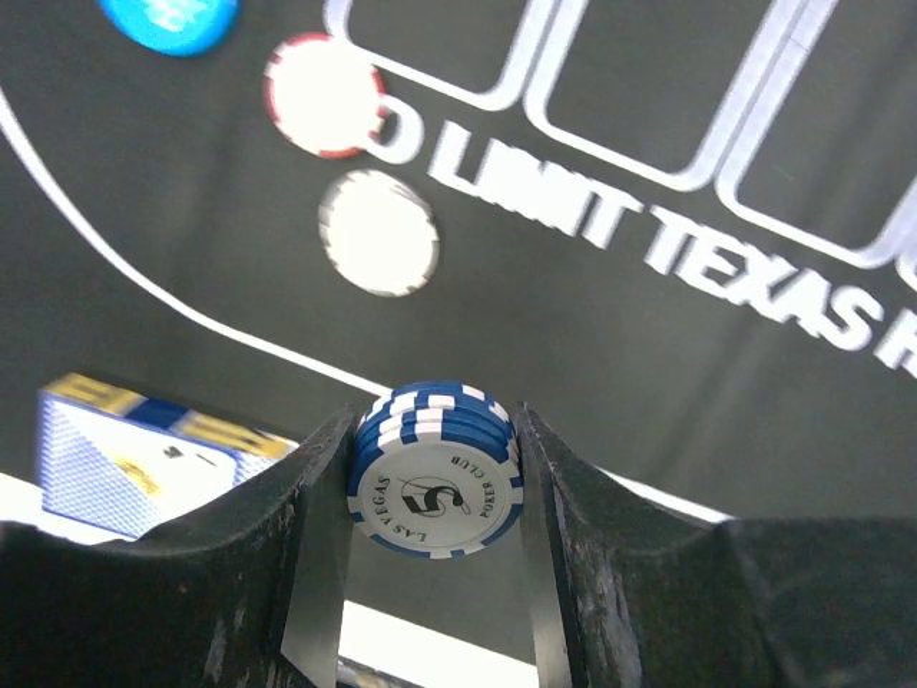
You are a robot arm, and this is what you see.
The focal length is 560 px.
In standard pixel coordinates, does the white striped poker chip seen at (323, 89) have a smaller x-coordinate than the blue button seen at (169, 27)? Answer: no
Suppose the blue button seen at (169, 27) slid a tiny bit right within the picture. Would its on-screen distance from the white striped poker chip seen at (323, 89) grow? Answer: no
